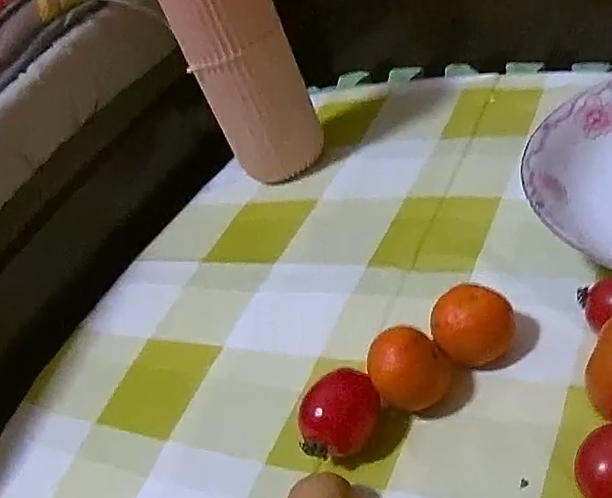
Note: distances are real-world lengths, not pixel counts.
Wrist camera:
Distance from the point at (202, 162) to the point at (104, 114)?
9.1 cm
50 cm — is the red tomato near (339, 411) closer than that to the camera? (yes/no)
Yes
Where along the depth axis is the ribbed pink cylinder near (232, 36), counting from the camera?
35.9 cm
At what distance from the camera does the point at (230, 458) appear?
26.6 cm
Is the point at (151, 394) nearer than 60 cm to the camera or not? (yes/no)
Yes
